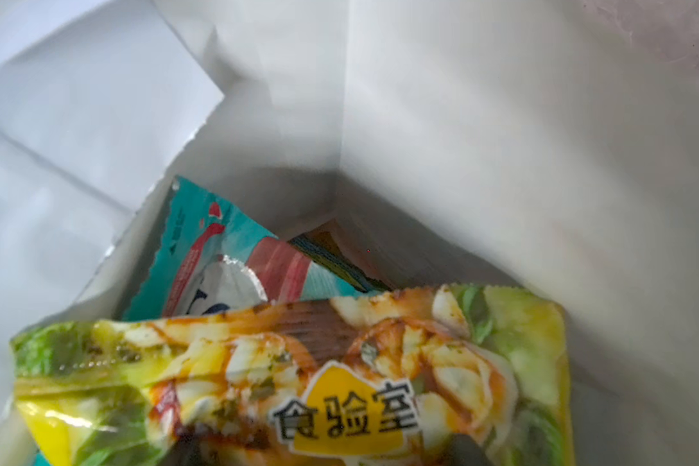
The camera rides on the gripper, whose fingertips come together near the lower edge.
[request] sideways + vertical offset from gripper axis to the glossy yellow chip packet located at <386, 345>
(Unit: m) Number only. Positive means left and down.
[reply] (-0.015, -0.021)
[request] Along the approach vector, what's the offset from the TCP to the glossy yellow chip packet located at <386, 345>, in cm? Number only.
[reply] 1.0
